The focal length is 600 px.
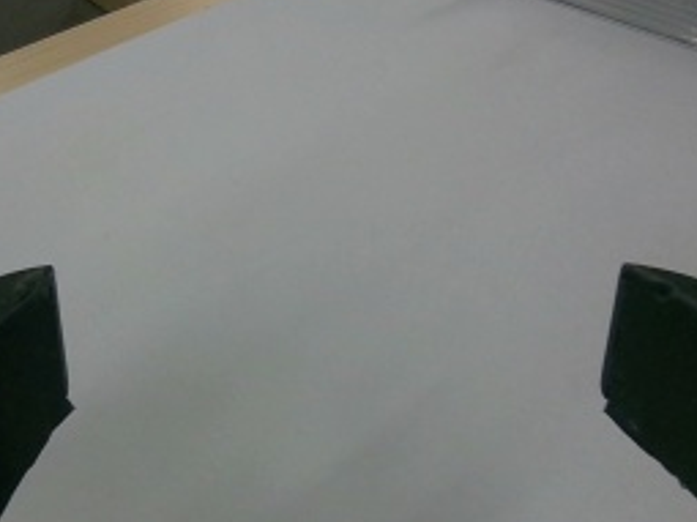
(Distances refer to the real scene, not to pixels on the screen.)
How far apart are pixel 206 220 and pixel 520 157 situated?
0.153 meters

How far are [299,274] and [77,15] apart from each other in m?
2.070

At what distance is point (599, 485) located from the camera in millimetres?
187

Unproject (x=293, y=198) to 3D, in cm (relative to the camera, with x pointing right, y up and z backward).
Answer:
(-2.6, 2.9, -27.4)

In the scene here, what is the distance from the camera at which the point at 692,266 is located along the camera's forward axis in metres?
0.247

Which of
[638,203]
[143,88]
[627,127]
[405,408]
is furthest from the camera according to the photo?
[143,88]

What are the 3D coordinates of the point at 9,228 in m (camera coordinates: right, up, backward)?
(-0.158, 0.015, -0.262)

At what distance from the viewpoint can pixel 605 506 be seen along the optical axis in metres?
0.183

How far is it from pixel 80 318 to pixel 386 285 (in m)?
0.122

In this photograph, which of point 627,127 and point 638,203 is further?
point 627,127

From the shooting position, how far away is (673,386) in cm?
9.1

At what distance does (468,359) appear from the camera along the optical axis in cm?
21.7

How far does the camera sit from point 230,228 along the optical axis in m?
0.261

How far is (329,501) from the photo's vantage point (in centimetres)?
18.1

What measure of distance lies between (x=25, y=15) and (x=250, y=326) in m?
2.182

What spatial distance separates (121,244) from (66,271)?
0.084 ft

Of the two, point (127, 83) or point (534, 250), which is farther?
point (127, 83)

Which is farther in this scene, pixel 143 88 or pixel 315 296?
pixel 143 88

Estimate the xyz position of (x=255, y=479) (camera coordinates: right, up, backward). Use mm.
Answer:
(-29, -68, -185)

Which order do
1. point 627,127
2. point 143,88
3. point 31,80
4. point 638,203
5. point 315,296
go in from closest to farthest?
point 315,296 → point 638,203 → point 627,127 → point 143,88 → point 31,80

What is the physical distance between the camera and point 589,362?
21.6cm

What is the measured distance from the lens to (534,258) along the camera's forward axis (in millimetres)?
249

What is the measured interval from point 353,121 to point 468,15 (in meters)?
0.140
